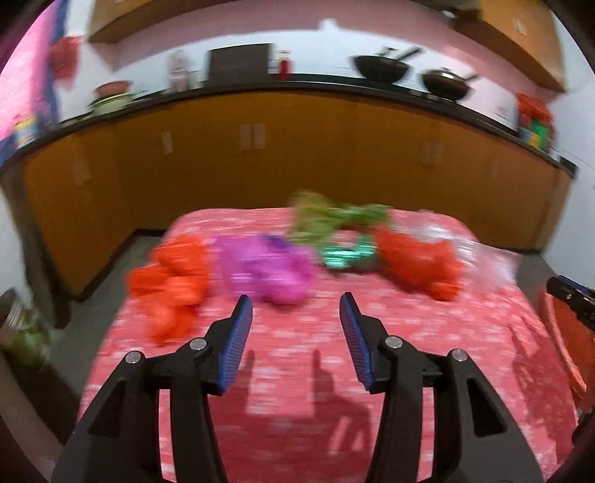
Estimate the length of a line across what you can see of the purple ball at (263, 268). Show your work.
Real size ≈ 6.7 cm
Opposite edges: (260, 301), (267, 235)
Apparent size = √((267 − 260)² + (301 − 235)²) = 66 px
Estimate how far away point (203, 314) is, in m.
0.21
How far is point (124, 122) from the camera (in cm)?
77.4
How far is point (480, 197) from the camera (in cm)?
90.8
